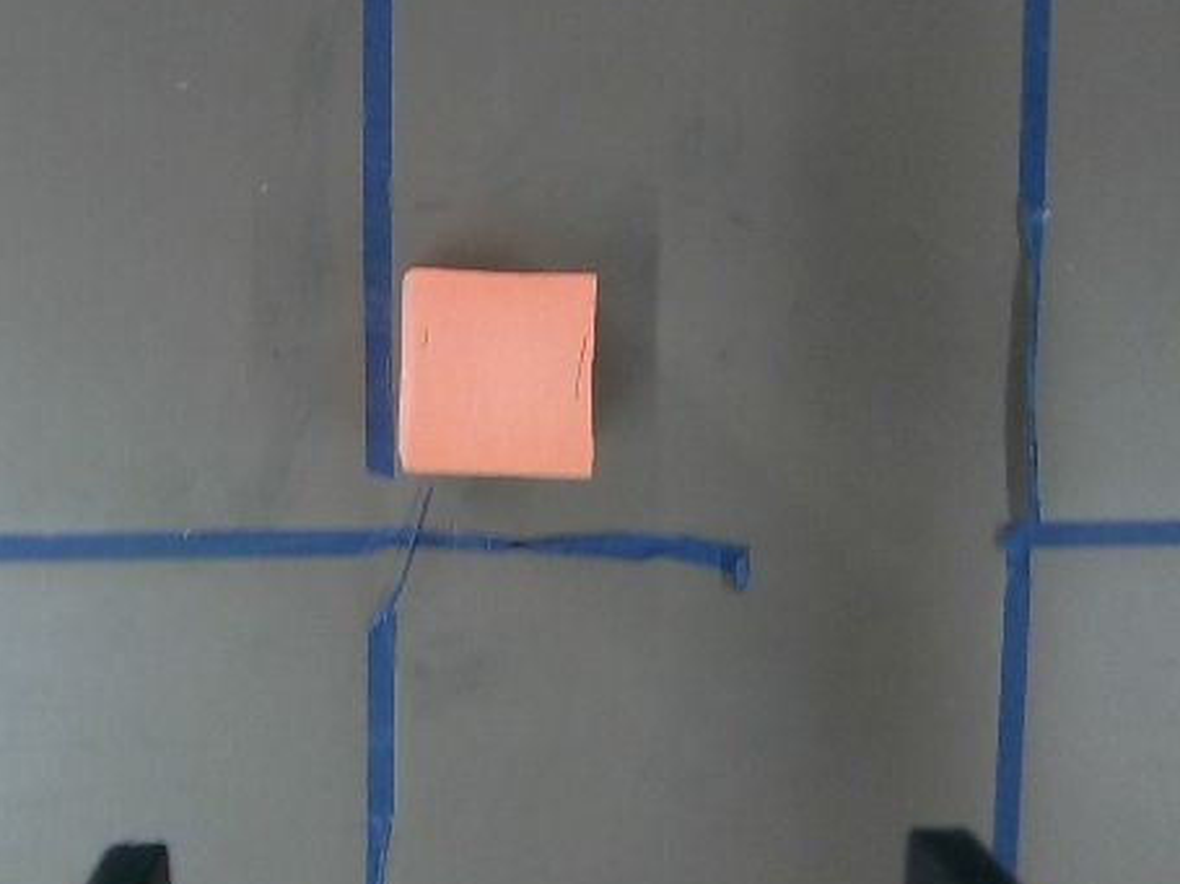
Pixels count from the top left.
<question>teleop here, will the orange block at pixel (496, 346) fit between the pads at 80 mm open?</question>
<answer>yes</answer>
